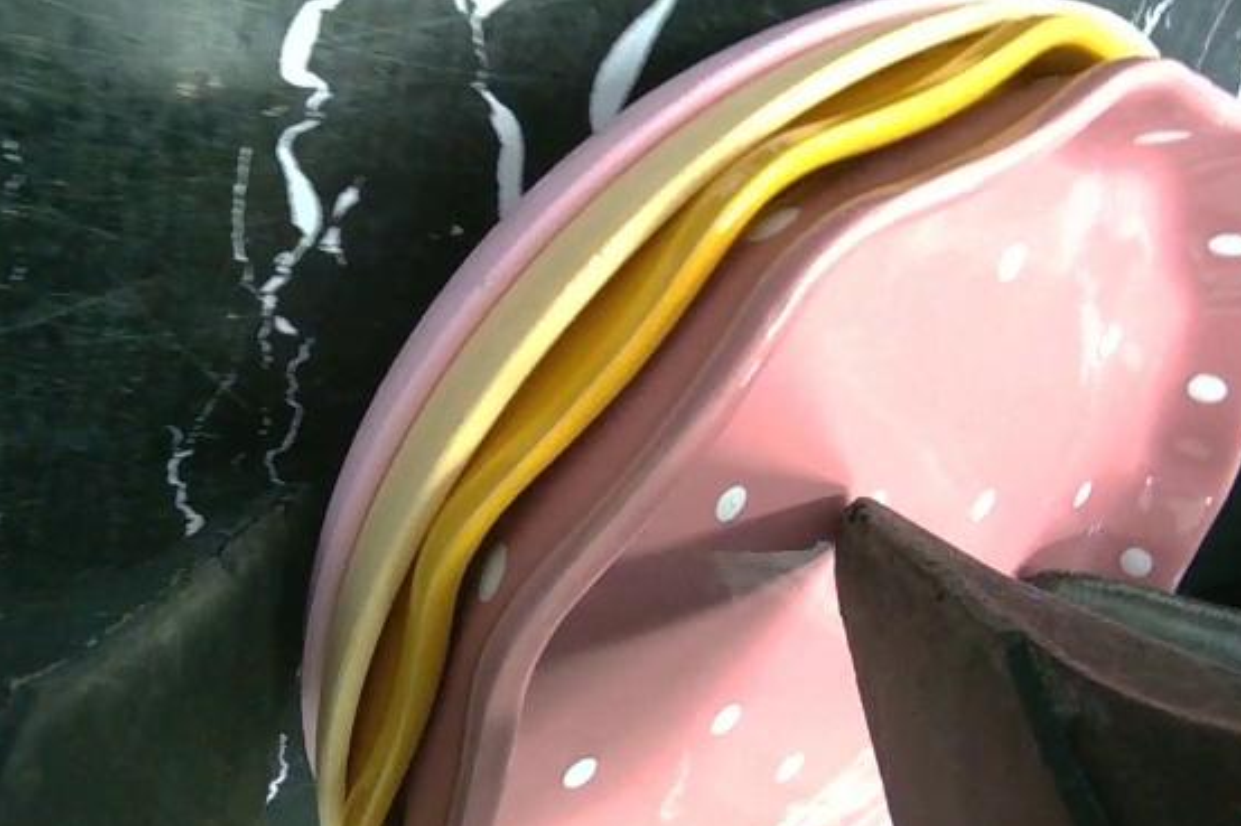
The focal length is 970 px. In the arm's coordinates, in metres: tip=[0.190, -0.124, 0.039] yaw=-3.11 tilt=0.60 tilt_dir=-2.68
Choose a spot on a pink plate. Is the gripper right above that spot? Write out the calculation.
Pink plate: at (980, 345)
Where the gripper would land: (574, 513)
Error right in the image ≈ 0.064 m
Error up in the image ≈ 0.020 m
Image right, in the arm's axes = (cos(yaw), sin(yaw)) = (cos(-3.11), sin(-3.11)) = (-1.000, -0.032)
Image up, in the arm's axes = (-sin(yaw), cos(yaw)) = (0.032, -1.000)
Move = error right × image right + error up × image up = 0.064 × (-1.000, -0.032) + 0.020 × (0.032, -1.000) = (-0.063, -0.022) m
Target = tip + move = (0.190, -0.124) + (-0.063, -0.022) = (0.127, -0.146) m
Length of the move = √((-0.063)² + (-0.022)²) = 0.067 m
Lined up (within 0.02 m)? 0.067 ≥ 0.02, so no
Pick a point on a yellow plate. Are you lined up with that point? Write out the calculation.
Yellow plate: at (756, 110)
Where the gripper would land: (574, 513)
Error right in the image ≈ 0.015 m
Error up in the image ≈ 0.066 m
Image right, in the arm's axes = (cos(yaw), sin(yaw)) = (cos(-3.11), sin(-3.11)) = (-1.000, -0.032)
Image up, in the arm's axes = (-sin(yaw), cos(yaw)) = (0.032, -1.000)
Move = error right × image right + error up × image up = 0.015 × (-1.000, -0.032) + 0.066 × (0.032, -1.000) = (-0.013, -0.066) m
Target = tip + move = (0.190, -0.124) + (-0.013, -0.066) = (0.177, -0.190) m
Length of the move = √((-0.013)² + (-0.066)²) = 0.067 m
Lined up (within 0.02 m)? 0.067 ≥ 0.02, so no
